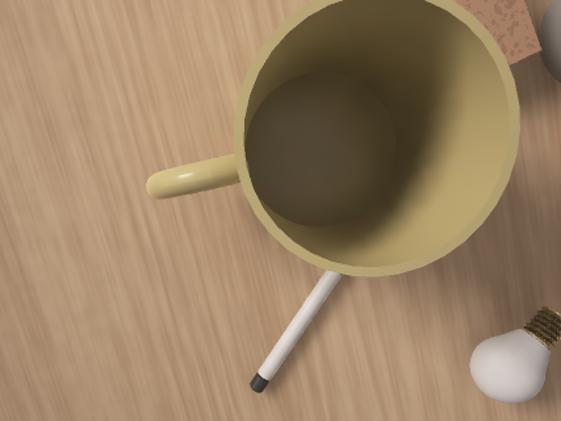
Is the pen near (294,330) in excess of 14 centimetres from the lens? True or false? true
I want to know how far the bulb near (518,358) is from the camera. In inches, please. ~9.0 inches
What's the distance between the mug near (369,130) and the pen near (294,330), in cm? ~11.0 centimetres
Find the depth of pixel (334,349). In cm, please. ~25.1 centimetres
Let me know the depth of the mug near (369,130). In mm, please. ~238 millimetres
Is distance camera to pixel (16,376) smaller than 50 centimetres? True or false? true
